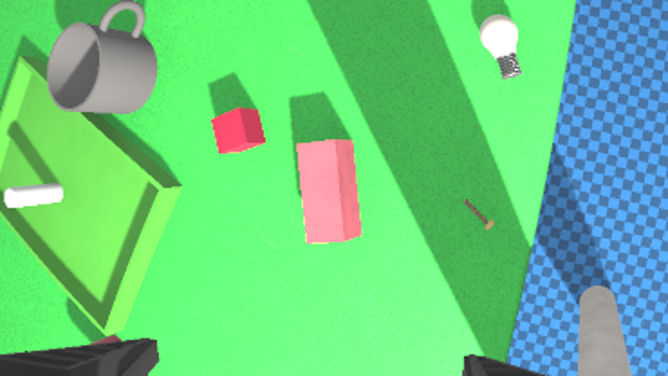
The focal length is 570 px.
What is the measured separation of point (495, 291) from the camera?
452mm

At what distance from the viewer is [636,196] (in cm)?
119.9

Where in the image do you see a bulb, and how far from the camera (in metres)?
(502, 44), 0.414 metres

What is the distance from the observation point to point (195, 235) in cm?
57.5

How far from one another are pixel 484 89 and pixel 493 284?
0.161 m

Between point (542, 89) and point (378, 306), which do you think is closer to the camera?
point (542, 89)

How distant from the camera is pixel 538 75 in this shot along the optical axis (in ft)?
1.405

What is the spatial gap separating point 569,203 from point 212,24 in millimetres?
1006

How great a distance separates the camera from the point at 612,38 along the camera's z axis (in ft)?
3.940

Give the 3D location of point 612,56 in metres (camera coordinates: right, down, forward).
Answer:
(0.645, -0.319, 1.204)

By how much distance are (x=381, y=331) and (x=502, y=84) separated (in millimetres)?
239

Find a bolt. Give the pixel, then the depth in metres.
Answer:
(479, 214), 0.448 metres

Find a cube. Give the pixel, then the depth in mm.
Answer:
(237, 131), 508 mm

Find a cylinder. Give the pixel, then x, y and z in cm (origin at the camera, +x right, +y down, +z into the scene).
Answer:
(33, 196), at (-35.6, 0.4, 61.3)

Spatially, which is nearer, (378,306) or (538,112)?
(538,112)

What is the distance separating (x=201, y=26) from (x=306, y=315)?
0.306 metres

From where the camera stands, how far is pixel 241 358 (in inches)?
22.17

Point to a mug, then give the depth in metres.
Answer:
(118,65), 0.532 metres

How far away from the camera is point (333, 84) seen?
1.648 feet

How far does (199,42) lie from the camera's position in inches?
22.08

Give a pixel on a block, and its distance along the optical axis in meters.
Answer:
(329, 190), 0.467 meters

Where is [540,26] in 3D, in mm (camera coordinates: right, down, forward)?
(162, -133, 425)
